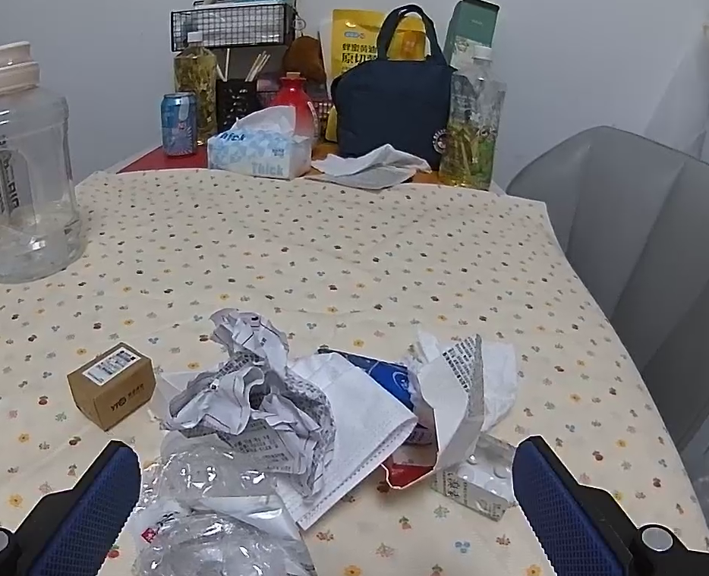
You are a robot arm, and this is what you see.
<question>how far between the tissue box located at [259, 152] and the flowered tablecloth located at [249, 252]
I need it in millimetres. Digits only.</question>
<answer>245</answer>
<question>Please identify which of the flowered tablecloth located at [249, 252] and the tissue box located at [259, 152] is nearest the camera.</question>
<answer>flowered tablecloth</answer>
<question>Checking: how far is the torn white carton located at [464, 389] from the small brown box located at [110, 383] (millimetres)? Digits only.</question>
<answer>189</answer>
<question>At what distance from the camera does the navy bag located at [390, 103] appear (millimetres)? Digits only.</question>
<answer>733</answer>
